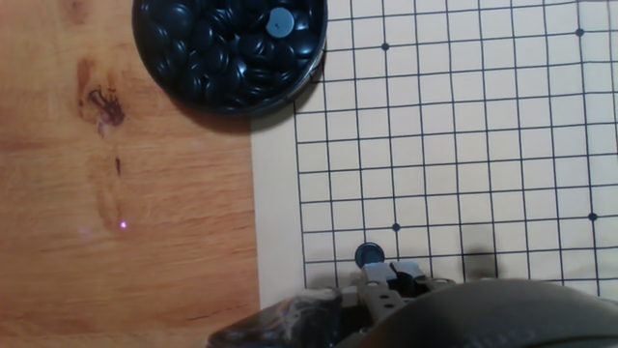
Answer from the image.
depth to the point at (593, 75) = 32.2cm.
stone (x, y) = (368, 255)
the point at (101, 101) depth estimate = 33.9cm.
